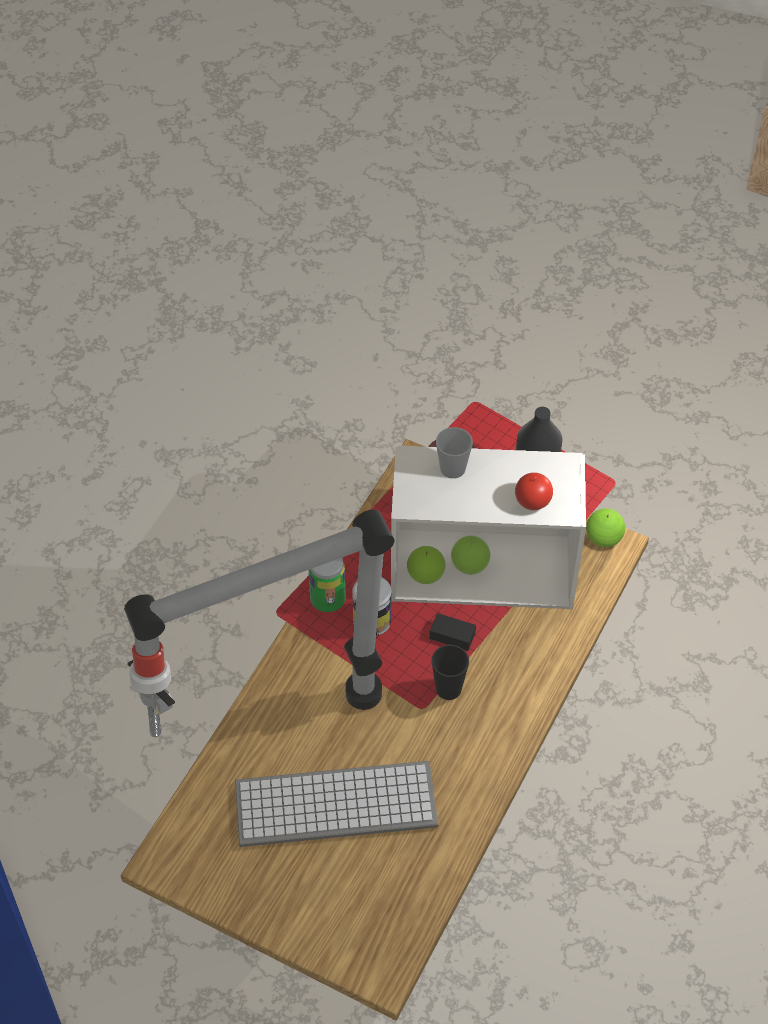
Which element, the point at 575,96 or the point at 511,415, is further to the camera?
the point at 575,96

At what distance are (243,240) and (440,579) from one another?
6.347ft

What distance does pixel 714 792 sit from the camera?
159.30 inches

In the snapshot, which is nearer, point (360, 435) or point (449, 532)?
point (449, 532)

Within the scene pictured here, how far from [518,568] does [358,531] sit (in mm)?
670

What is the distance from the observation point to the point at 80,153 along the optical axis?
17.402ft

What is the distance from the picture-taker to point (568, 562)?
348.7cm

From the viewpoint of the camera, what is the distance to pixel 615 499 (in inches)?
178.73

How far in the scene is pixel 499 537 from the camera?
11.573ft

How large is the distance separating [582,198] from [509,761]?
7.933 ft

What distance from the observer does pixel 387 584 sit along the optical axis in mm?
3339

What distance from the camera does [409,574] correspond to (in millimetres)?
3448

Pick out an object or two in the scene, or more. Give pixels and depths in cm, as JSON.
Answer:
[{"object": "keyboard", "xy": [335, 803], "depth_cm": 317.6}, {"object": "jar", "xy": [328, 586], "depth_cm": 335.3}]

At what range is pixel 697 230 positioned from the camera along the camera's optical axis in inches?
201.25

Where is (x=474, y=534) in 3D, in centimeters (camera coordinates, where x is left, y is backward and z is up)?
(-18.2, -353.2, -4.5)

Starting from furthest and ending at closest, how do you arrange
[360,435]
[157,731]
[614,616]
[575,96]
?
[575,96], [360,435], [614,616], [157,731]

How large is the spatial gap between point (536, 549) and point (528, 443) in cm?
25.5

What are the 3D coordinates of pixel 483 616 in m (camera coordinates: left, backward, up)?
(-0.194, -3.427, -0.204)
